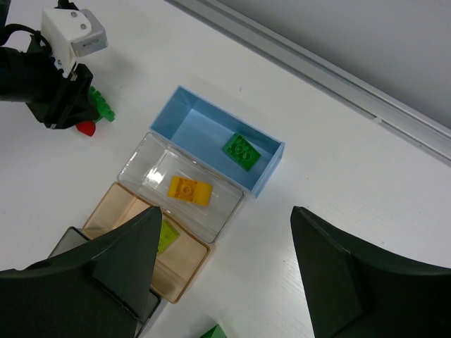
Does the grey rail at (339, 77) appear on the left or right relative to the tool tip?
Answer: Right, as far as I can tell.
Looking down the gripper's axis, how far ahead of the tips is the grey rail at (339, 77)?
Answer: Approximately 32.4 centimeters.
